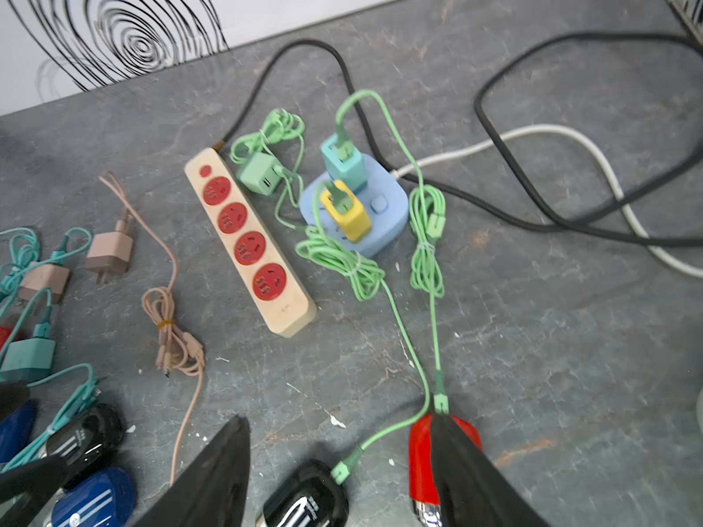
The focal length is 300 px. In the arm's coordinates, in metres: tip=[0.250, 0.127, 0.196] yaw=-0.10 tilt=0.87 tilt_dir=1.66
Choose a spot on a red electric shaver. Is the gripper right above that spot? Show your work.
Red electric shaver: pixel (421, 460)
Spot straight below the gripper: (385, 407)
Error right in the picture ≈ 0.027 m
Error up in the picture ≈ -0.033 m
Picture right, in the arm's axes = (cos(yaw), sin(yaw)) = (cos(-0.10), sin(-0.10)) = (0.995, -0.100)
Picture up, in the arm's axes = (-sin(yaw), cos(yaw)) = (0.100, 0.995)
Move = error right × picture right + error up × picture up = 0.027 × (0.995, -0.100) + (-0.033) × (0.100, 0.995) = (0.024, -0.036) m
New position = tip + move = (0.250, 0.127) + (0.024, -0.036) = (0.274, 0.091) m
Distance to move = √(0.024² + (-0.036)²) = 0.043 m
Lined up (within 0.02 m)? 0.043 ≥ 0.02, so no
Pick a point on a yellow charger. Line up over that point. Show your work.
Yellow charger: pixel (347, 212)
Spot straight below the gripper: (385, 407)
Error right in the picture ≈ -0.019 m
Error up in the picture ≈ 0.143 m
Picture right, in the arm's axes = (cos(yaw), sin(yaw)) = (cos(-0.10), sin(-0.10)) = (0.995, -0.100)
Picture up, in the arm's axes = (-sin(yaw), cos(yaw)) = (0.100, 0.995)
Move = error right × picture right + error up × picture up = -0.019 × (0.995, -0.100) + 0.143 × (0.100, 0.995) = (-0.005, 0.144) m
New position = tip + move = (0.250, 0.127) + (-0.005, 0.144) = (0.245, 0.271) m
Distance to move = √((-0.005)² + 0.144²) = 0.144 m
Lined up already (within 0.02 m)? 0.144 ≥ 0.02, so no
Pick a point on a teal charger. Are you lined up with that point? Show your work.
Teal charger: pixel (340, 164)
Spot straight below the gripper: (385, 407)
Error right in the picture ≈ -0.026 m
Error up in the picture ≈ 0.191 m
Picture right, in the arm's axes = (cos(yaw), sin(yaw)) = (cos(-0.10), sin(-0.10)) = (0.995, -0.100)
Picture up, in the arm's axes = (-sin(yaw), cos(yaw)) = (0.100, 0.995)
Move = error right × picture right + error up × picture up = -0.026 × (0.995, -0.100) + 0.191 × (0.100, 0.995) = (-0.007, 0.193) m
New position = tip + move = (0.250, 0.127) + (-0.007, 0.193) = (0.243, 0.320) m
Distance to move = √((-0.007)² + 0.193²) = 0.193 m
Lined up (within 0.02 m)? 0.193 ≥ 0.02, so no
